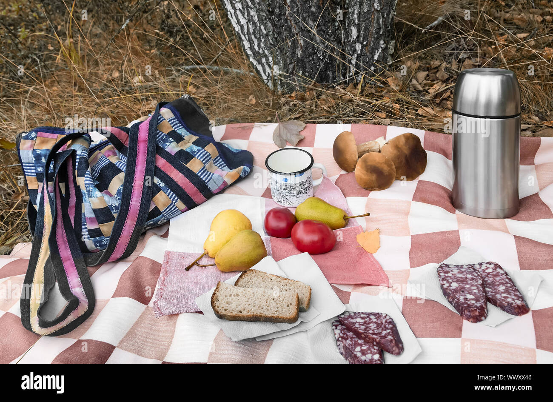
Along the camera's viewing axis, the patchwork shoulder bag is 1028 mm out.
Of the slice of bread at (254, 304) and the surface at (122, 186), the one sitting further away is the surface at (122, 186).
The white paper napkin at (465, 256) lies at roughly 925 mm from the camera.
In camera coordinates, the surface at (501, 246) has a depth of 938 mm.
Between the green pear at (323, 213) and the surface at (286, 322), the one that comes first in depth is the surface at (286, 322).
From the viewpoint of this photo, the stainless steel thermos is 966 mm away.
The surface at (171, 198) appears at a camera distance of 1067 mm.
